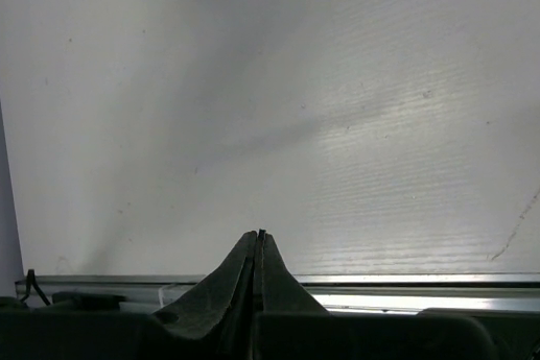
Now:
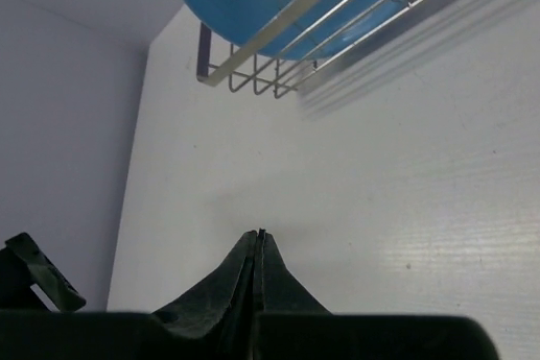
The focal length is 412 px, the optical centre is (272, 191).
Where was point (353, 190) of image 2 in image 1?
[243, 46]
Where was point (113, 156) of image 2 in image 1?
out of view
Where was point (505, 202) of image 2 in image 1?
[375, 29]
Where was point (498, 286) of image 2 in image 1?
[376, 103]
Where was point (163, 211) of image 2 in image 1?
[50, 114]
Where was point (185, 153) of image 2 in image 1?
[59, 46]
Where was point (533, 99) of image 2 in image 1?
out of view
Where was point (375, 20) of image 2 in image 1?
out of view
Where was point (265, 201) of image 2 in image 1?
[159, 77]
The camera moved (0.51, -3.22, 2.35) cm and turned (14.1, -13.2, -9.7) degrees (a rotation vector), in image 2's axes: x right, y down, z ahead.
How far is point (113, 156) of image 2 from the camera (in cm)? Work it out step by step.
In image 1: out of view, so can't triangulate
Depth ~ 92.7 cm
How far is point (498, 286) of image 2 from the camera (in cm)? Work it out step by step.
In image 1: (376, 103)
Lens distortion: small
Corrected for the turn = (376, 103) rotated by (-14.1, 13.2, 9.7) degrees = (488, 231)
Disparity in y = 231 - 286 = -55 px
Pixels from centre = 231 - 191 = 40 px
Depth = (focal length * move down - pixels from centre * move ahead) / disparity = (412 * (-3.22) - 40 * 2.35) / (-55) = (-1326.64 - 94) / (-55) = -1420.64 / (-55) = 25.8 cm
